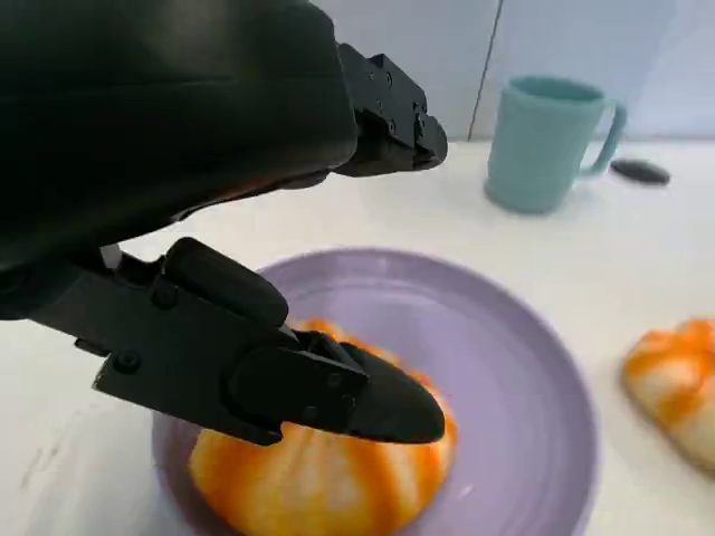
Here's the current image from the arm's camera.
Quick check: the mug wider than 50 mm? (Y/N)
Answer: Y.
